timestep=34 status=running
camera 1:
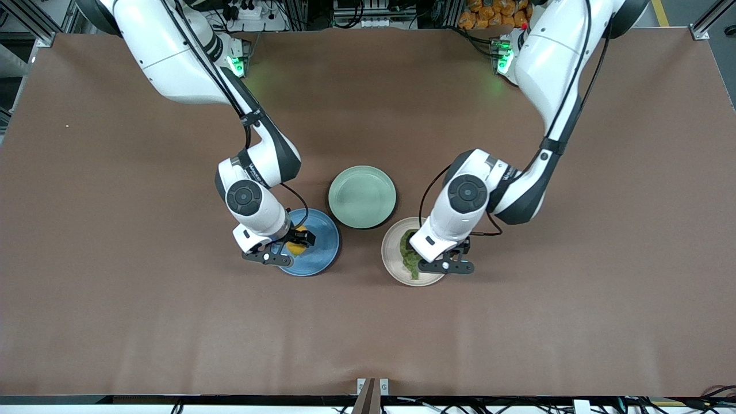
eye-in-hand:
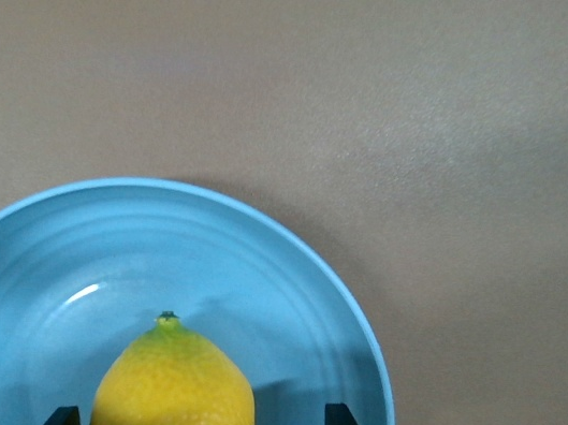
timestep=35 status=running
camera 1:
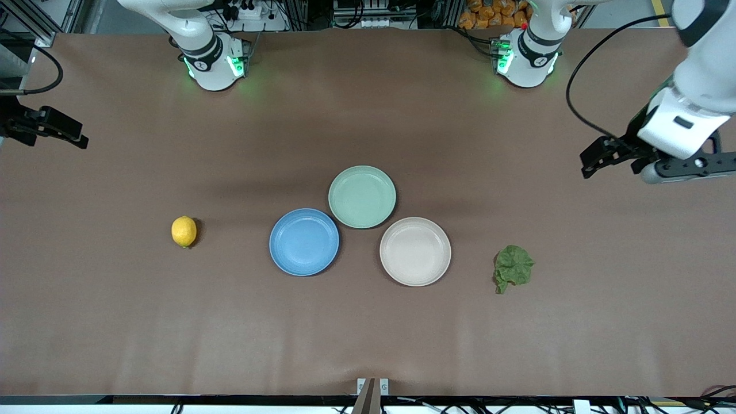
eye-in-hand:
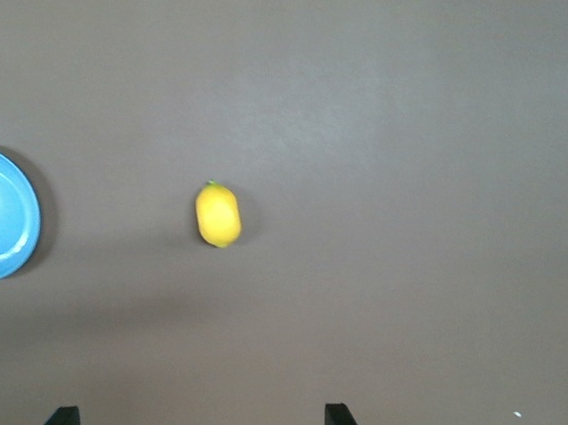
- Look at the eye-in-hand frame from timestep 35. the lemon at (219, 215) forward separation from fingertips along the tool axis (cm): 39.5
